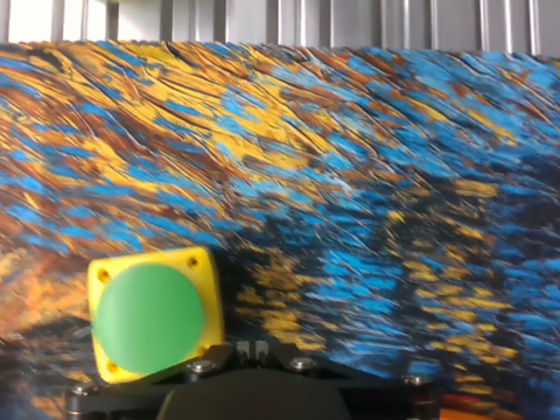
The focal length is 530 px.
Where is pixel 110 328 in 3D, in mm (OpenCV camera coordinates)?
(-92, 64, 284)

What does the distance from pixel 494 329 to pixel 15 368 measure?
13.34 inches

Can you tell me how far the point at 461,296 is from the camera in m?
0.39

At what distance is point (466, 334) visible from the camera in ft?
1.27

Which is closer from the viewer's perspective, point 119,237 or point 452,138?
point 119,237

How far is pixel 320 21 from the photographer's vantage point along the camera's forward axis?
0.40m

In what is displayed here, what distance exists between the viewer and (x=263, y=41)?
15.67 inches

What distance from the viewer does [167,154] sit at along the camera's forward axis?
0.38 metres

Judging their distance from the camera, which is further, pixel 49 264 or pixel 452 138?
pixel 452 138

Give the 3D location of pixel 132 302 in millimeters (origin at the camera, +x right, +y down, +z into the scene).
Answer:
(-81, 51, 287)

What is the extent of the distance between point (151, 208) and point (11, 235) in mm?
100

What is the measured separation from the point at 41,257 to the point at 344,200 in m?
0.22

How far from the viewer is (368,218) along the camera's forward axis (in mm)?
389

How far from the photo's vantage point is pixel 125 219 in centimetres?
37.6

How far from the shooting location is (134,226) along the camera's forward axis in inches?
14.81

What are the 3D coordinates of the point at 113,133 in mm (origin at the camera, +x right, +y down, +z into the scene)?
(-122, -56, 381)

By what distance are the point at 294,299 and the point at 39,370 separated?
0.604 ft

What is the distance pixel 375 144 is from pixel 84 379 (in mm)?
267

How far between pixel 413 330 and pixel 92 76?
0.973ft

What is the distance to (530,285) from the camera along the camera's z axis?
1.291 feet
